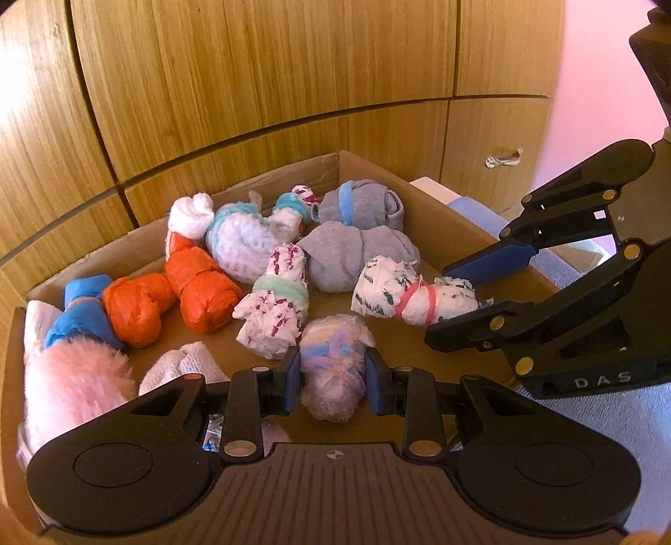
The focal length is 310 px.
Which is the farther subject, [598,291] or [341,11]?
[341,11]

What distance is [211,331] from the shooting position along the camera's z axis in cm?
16.6

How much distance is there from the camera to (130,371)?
5.49 inches

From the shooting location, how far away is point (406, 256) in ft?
0.56

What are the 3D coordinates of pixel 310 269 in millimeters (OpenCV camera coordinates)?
(-19, -7, 177)

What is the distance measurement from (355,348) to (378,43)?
23.4 centimetres

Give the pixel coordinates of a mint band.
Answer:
(281, 285)

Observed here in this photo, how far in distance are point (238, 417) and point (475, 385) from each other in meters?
0.07

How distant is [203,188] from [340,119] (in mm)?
121

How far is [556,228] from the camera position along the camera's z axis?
0.392 feet

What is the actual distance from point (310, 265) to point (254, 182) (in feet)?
0.30

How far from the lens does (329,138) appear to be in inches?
9.41

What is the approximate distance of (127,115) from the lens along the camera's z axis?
0.14m

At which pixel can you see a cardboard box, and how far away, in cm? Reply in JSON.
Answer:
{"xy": [456, 218], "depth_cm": 17.5}

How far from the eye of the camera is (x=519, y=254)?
5.17 inches

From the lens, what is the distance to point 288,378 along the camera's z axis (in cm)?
10.5

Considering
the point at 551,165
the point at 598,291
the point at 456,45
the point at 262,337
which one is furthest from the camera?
the point at 551,165

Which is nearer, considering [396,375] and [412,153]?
[396,375]

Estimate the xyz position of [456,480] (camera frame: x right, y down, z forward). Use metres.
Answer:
(0.022, 0.039, 0.050)
